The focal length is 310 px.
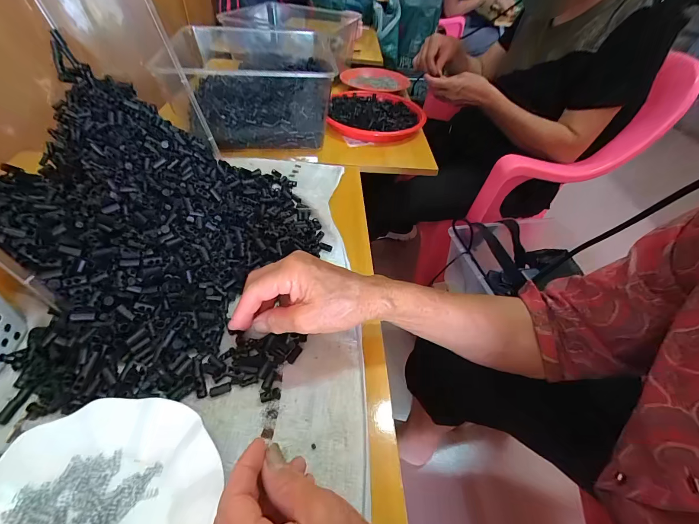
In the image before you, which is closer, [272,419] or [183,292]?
[272,419]

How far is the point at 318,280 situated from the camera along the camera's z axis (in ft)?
0.87

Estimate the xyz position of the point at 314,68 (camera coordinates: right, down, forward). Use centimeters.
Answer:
(-7.9, -43.5, 70.5)

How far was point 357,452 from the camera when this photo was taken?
275 mm

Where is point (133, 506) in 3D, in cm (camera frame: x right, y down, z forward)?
(-16.1, 18.3, 23.4)

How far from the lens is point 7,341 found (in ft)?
0.96

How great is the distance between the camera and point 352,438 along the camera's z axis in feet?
0.93

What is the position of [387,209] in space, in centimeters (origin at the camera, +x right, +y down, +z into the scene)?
(8.3, -11.4, 67.9)

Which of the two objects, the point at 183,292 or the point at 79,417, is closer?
the point at 79,417

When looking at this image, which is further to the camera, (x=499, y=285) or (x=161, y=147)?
(x=499, y=285)

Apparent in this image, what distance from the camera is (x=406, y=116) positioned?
2.422ft

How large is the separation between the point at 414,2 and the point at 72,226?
1987 millimetres

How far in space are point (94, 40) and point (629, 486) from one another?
0.93 metres

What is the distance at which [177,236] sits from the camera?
0.36 m

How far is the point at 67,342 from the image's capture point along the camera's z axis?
0.949ft

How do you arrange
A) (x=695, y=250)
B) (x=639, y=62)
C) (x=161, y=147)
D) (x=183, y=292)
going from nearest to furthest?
(x=695, y=250) → (x=183, y=292) → (x=161, y=147) → (x=639, y=62)

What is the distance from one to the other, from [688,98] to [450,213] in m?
0.50

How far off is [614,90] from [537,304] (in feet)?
1.96

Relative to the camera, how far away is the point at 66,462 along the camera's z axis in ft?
0.80

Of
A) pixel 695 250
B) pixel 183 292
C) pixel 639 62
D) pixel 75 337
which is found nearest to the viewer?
pixel 695 250

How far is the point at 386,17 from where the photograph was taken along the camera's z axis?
1.45m

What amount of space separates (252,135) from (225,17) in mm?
427

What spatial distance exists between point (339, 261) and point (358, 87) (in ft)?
1.95
